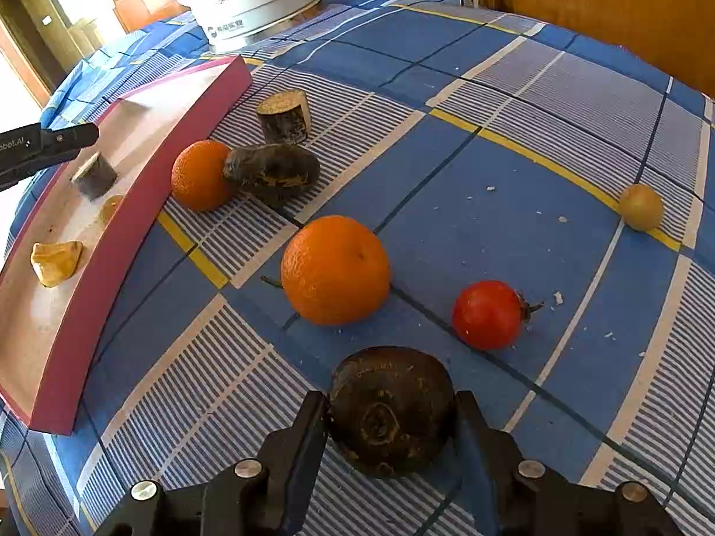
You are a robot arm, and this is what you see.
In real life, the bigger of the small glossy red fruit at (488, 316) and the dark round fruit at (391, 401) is the dark round fruit.
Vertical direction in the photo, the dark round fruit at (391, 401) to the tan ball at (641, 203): up.
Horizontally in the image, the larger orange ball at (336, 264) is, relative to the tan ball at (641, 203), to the left.
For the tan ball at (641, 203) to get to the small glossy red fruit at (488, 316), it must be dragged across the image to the left.
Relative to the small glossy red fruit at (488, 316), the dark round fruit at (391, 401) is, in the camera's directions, 34 millimeters left, 25 millimeters down and 16 millimeters back.
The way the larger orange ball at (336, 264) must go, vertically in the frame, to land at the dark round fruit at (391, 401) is down.
